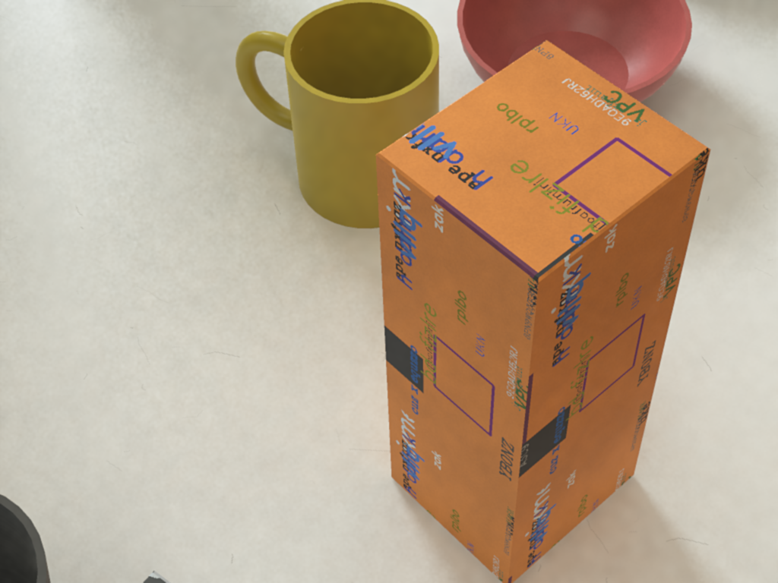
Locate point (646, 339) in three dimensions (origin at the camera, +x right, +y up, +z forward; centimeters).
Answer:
(9.2, -1.7, 47.7)

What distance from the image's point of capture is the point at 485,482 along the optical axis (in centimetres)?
49.6

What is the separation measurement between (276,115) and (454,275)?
0.282 m

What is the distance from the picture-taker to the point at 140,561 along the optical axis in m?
0.553

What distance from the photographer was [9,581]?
509 mm

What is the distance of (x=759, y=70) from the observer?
724 millimetres

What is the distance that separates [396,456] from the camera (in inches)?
21.82

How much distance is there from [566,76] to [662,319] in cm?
10.0

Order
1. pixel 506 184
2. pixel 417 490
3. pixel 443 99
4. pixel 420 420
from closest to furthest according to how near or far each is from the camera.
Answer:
pixel 506 184, pixel 420 420, pixel 417 490, pixel 443 99

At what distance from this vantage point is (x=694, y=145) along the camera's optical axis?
413 millimetres

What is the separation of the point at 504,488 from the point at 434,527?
8.2 centimetres

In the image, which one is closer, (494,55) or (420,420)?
(420,420)

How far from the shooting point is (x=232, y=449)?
23.03 inches

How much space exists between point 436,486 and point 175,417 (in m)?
0.131

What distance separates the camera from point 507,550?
1.699ft

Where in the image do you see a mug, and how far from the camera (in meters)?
(349,67), 0.668 meters

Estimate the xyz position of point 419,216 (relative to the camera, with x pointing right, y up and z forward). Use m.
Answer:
(0.010, 0.023, 0.416)

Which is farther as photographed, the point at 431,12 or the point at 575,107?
the point at 431,12

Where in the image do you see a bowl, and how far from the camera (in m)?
(583, 33), 0.740 m
